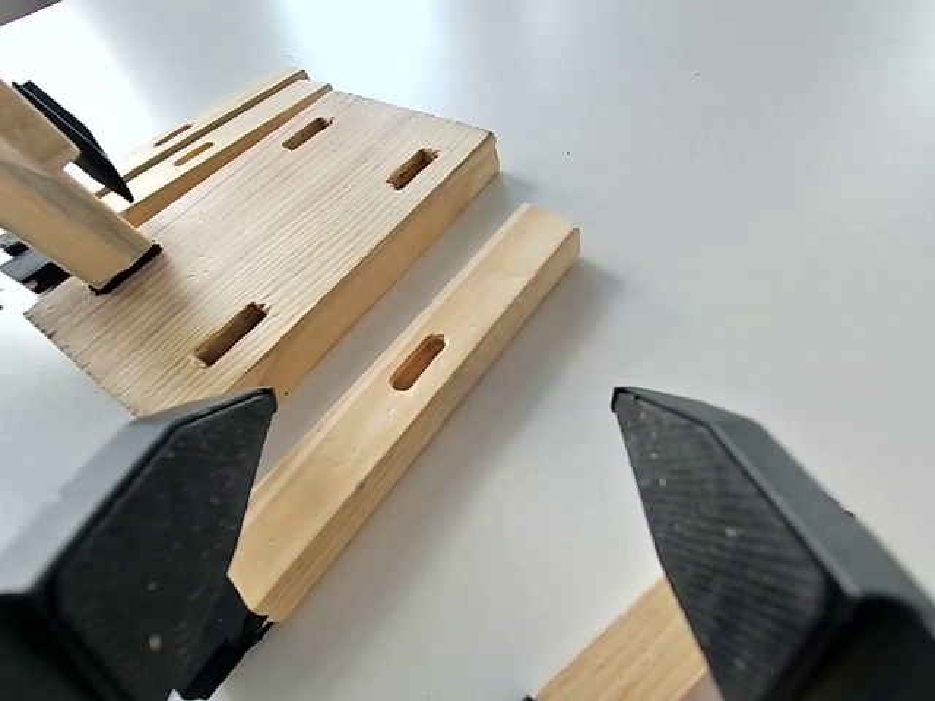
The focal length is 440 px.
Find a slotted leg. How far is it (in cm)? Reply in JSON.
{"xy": [439, 343], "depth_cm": 18.8}
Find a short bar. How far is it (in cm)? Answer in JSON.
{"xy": [627, 665], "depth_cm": 12.5}
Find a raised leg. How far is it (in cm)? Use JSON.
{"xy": [60, 205], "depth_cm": 19.6}
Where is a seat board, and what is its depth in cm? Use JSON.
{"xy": [291, 232], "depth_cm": 22.4}
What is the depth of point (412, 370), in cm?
18.2
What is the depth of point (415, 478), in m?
0.174
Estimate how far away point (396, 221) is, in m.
0.219
